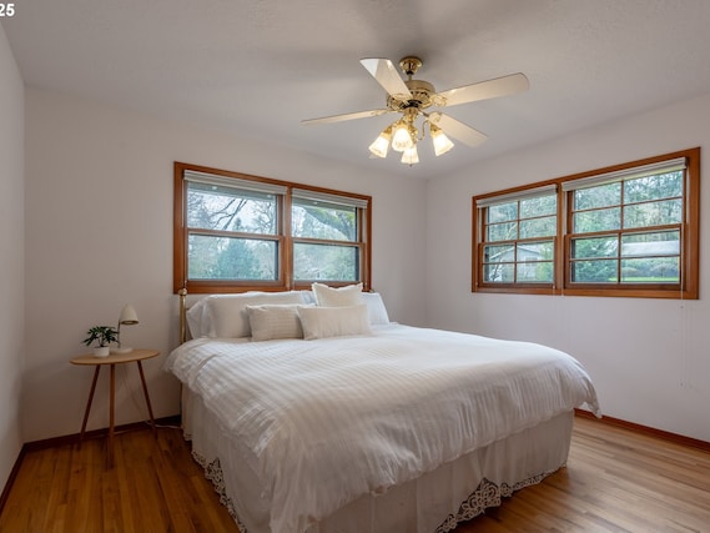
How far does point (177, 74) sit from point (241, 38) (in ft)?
2.11

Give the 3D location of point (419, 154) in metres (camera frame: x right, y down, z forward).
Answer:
(0.68, -1.17, 3.95)

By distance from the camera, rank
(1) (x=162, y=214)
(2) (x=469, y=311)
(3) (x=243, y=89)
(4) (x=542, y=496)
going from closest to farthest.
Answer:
(4) (x=542, y=496), (3) (x=243, y=89), (1) (x=162, y=214), (2) (x=469, y=311)

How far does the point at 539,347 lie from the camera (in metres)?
2.38

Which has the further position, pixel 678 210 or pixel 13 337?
pixel 678 210

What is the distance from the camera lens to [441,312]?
463cm

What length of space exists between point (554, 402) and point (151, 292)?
2.94 meters

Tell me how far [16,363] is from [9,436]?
435mm

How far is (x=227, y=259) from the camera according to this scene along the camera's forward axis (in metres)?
3.46

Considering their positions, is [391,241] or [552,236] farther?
[391,241]

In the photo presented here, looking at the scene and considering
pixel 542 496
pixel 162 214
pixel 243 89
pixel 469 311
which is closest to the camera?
pixel 542 496

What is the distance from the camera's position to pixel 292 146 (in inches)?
147

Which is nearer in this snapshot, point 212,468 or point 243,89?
point 212,468

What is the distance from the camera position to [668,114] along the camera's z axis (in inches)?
112

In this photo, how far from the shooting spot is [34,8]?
72.2 inches

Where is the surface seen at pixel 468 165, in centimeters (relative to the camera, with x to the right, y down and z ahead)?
(130, -116, 433)

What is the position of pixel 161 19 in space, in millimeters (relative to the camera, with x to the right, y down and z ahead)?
(-973, -1245, 1914)

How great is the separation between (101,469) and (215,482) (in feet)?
2.57

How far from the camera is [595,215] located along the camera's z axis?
3349 millimetres

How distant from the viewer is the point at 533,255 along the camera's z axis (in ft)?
12.5

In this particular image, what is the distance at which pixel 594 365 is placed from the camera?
325cm

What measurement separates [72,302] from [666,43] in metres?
4.05

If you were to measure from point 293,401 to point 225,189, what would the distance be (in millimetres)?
2553
